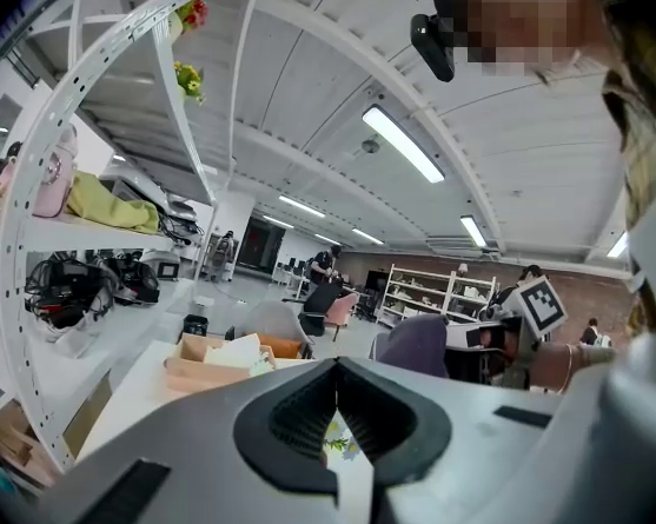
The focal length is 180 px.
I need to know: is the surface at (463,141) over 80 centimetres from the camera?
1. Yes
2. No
1
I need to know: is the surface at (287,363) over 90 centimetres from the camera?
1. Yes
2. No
2
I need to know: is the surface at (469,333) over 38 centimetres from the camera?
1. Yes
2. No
2
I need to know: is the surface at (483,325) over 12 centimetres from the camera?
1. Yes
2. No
1
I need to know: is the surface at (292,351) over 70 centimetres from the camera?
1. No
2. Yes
2
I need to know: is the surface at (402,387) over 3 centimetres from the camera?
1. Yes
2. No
1
